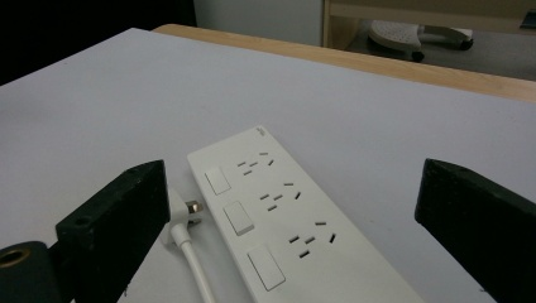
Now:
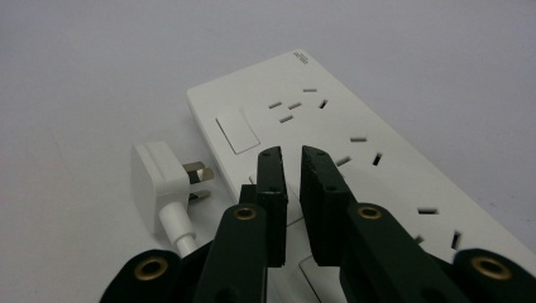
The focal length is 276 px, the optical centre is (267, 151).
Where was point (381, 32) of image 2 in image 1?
[321, 107]
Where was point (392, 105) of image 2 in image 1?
[321, 160]
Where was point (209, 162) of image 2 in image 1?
[200, 200]
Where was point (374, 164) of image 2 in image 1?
[295, 199]
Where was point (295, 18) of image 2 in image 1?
[263, 97]
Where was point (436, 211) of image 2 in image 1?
[325, 223]
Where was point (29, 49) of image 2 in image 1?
[74, 123]
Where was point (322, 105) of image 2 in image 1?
[270, 163]
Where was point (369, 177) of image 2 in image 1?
[292, 206]
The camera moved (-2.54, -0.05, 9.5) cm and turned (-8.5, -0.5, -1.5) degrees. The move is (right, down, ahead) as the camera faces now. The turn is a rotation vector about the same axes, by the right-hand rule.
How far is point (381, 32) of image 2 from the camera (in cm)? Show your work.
Match in image 1: (321, 107)
Lens distortion: small
Corrected for the turn = (321, 107) rotated by (8.5, 0.5, 1.5) degrees = (327, 65)
Disparity in x = 327 - 381 = -54 px
Pixels from centre = 327 - 267 = 60 px
Depth = (focal length × move right - pixels from centre × move ahead) / disparity = (276 × (-2.54) - 60 × 9.5) / (-54) = (-701.04 - 570) / (-54) = -1271.04 / (-54) = 23.5 cm
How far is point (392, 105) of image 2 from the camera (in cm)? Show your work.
Match in image 1: (321, 160)
Lens distortion: small
Corrected for the turn = (321, 160) rotated by (8.5, 0.5, 1.5) degrees = (324, 120)
Disparity in x = 324 - 392 = -68 px
Pixels from centre = 324 - 267 = 57 px
Depth = (focal length × move right - pixels from centre × move ahead) / disparity = (276 × (-2.54) - 57 × 9.5) / (-68) = (-701.04 - 541.5) / (-68) = -1242.54 / (-68) = 18.3 cm
